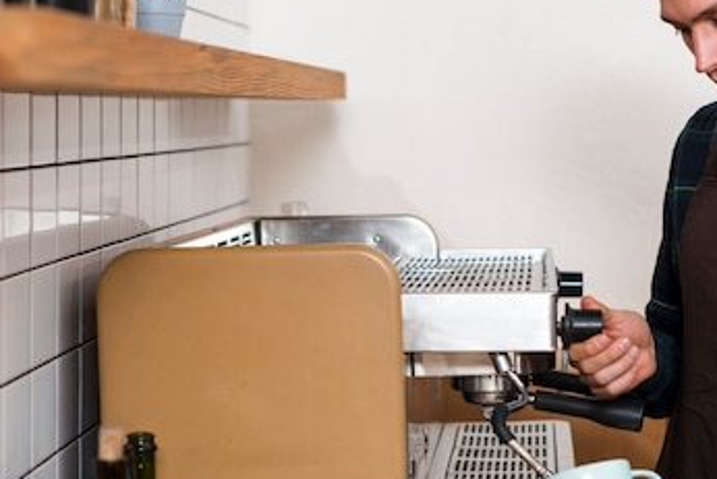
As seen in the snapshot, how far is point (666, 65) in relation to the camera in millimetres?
2583

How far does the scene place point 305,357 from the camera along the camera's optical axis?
1.48 metres

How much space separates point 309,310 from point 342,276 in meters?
0.05

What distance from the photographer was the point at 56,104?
157 centimetres

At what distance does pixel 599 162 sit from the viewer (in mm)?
2618

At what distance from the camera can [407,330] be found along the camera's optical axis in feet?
5.10

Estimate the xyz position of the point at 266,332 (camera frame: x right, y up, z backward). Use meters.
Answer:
(-0.09, -0.09, -1.48)

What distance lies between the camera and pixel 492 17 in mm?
2627

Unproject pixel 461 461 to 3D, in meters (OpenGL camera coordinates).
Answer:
(0.13, -0.28, -1.89)

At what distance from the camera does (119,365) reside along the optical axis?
4.97 feet

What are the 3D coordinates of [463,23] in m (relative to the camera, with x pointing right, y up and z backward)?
(0.18, 0.37, -2.64)

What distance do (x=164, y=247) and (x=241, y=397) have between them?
175mm

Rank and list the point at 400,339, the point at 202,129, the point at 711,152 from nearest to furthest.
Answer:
the point at 400,339 → the point at 711,152 → the point at 202,129

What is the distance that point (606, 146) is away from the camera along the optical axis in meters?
2.61

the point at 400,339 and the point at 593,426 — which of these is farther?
the point at 593,426

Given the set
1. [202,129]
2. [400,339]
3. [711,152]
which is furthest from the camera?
[202,129]

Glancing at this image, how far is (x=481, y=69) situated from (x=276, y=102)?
367 mm

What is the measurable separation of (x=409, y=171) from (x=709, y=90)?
1.74 ft

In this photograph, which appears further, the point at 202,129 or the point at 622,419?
the point at 202,129

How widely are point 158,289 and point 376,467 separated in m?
0.28

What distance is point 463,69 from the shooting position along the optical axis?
8.67 ft

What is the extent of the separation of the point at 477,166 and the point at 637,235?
0.98 ft

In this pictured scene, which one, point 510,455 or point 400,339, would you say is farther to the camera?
point 510,455
